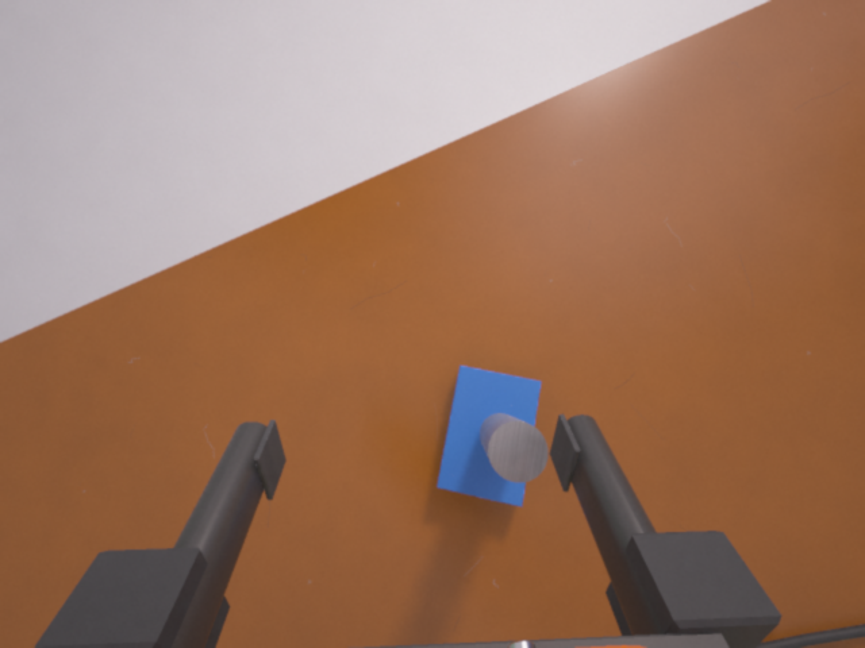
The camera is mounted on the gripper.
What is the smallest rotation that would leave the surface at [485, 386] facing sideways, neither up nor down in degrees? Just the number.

90

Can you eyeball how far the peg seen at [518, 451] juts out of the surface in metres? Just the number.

0.065

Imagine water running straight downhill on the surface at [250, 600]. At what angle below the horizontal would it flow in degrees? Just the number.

0

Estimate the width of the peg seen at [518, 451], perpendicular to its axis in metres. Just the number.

0.024

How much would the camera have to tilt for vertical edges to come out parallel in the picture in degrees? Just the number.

79

